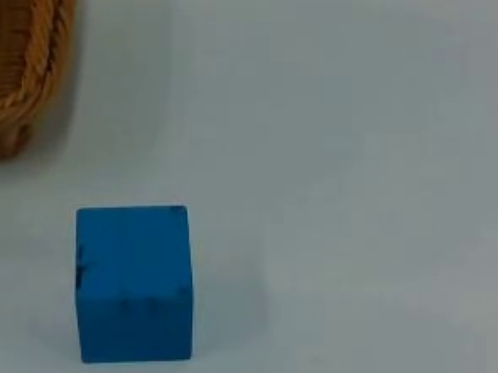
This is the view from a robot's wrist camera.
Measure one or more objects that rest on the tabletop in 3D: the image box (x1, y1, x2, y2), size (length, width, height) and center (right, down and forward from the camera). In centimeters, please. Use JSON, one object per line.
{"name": "blue cube", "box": [76, 206, 192, 363], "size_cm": [4.9, 4.8, 5.1], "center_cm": [-5.0, 4.5, 44.8]}

